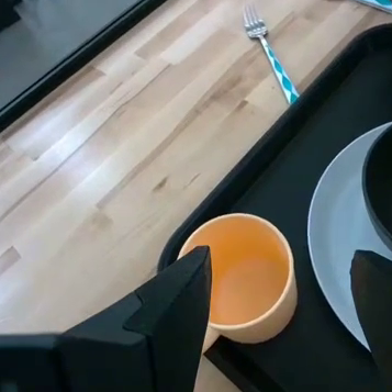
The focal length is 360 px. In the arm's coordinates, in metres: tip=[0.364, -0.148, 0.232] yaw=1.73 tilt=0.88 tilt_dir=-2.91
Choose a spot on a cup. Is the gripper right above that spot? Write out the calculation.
Cup: at (237, 271)
Spot straight below the gripper: (283, 356)
Offset right in the picture ~ -0.042 m
Offset up in the picture ~ 0.076 m
Picture right, in the arm's axes = (cos(yaw), sin(yaw)) = (cos(1.73), sin(1.73)) = (-0.159, 0.987)
Picture up, in the arm's axes = (-sin(yaw), cos(yaw)) = (-0.987, -0.159)
Move = offset right * picture right + offset up * picture up = -0.042 * (-0.159, 0.987) + 0.076 * (-0.987, -0.159) = (-0.068, -0.054) m
Goal = tip + move = (0.364, -0.148) + (-0.068, -0.054) = (0.296, -0.202) m
Length of the move = sqrt((-0.068)**2 + (-0.054)**2) = 0.087 m
Lined up (within 0.02 m)? 0.087 >= 0.02, so no
